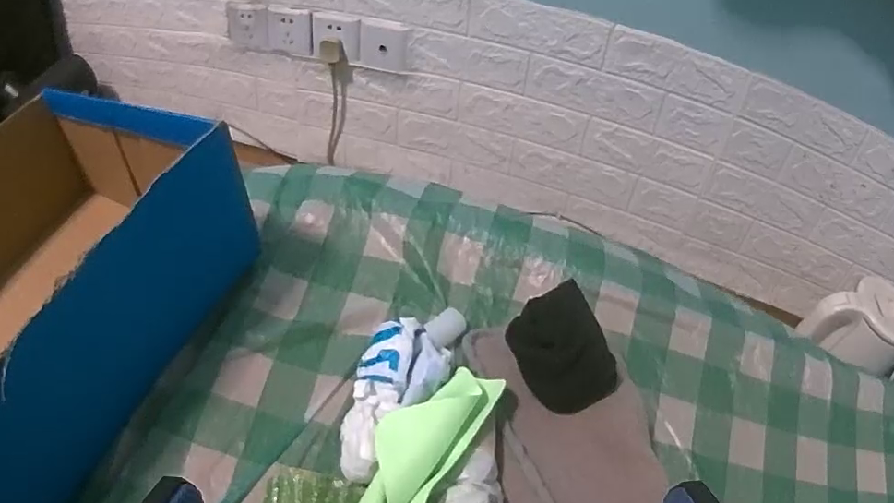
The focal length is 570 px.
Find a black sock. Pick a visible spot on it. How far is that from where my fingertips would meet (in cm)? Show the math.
Where the fingertips would meet: at (437, 487), depth ~ 12.9 cm
Black sock: at (563, 351), depth ~ 30.4 cm
Forward = object depth - fingertip depth = 30.4 - 12.9 = 17.5 cm
Right of the fingertips ~ 7.0 cm
Down from the fingertips ~ -2.5 cm
Straight-line distance = sqrt(forward**2 + right**2 + down**2) = sqrt(17.5**2 + 7.0**2 + (-2.5)**2) = 19.0 cm
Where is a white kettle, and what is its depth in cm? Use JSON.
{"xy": [863, 318], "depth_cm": 60.3}
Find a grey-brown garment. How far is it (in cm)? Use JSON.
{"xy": [586, 471], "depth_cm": 30.0}
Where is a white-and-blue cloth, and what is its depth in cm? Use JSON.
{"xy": [395, 360], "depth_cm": 30.9}
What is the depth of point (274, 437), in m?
0.326
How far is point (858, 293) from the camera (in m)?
0.617
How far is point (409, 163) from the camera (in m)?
0.948
